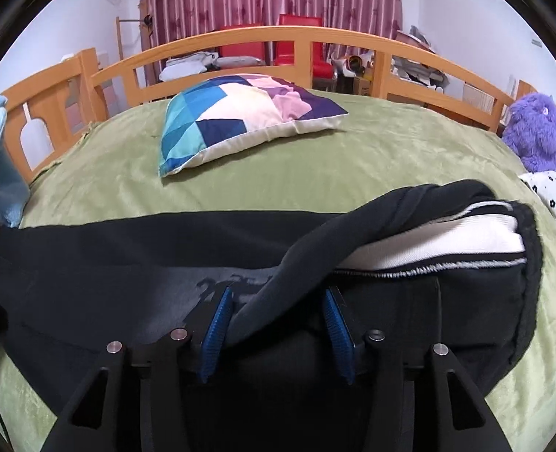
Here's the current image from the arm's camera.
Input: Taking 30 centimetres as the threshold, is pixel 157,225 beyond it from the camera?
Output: No
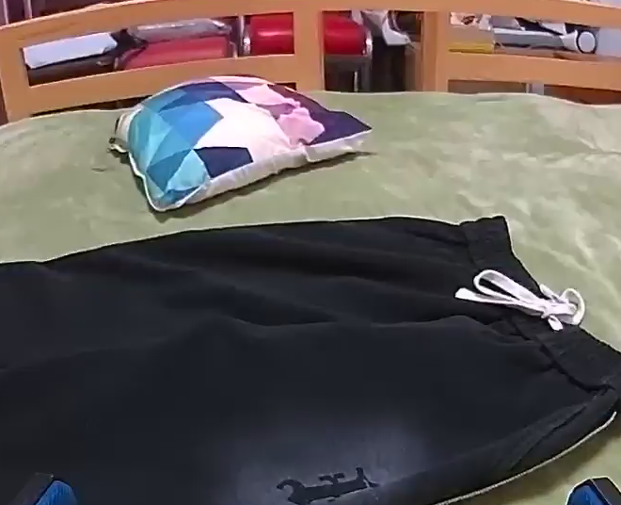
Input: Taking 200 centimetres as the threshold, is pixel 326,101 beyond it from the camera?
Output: No
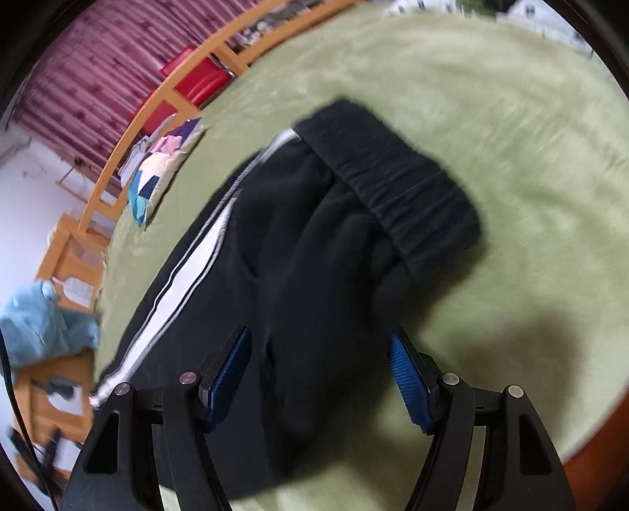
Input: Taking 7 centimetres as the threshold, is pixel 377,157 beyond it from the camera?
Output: Yes
